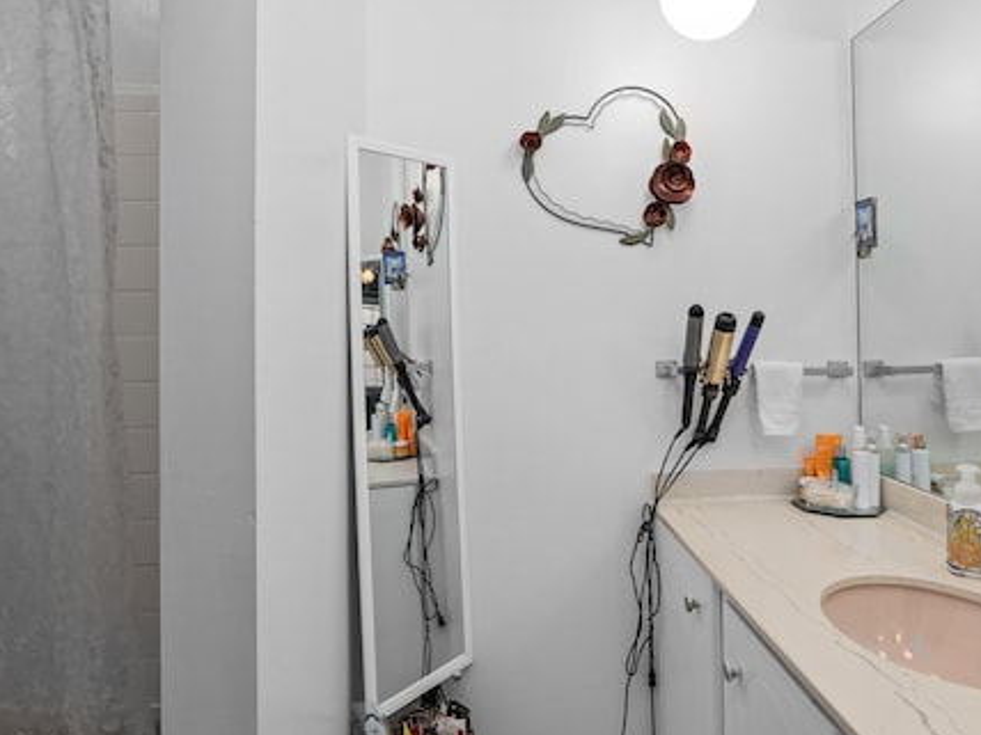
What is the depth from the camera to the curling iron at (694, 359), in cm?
187.2
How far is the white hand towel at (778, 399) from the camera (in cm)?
190.9
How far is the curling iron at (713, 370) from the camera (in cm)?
183.7
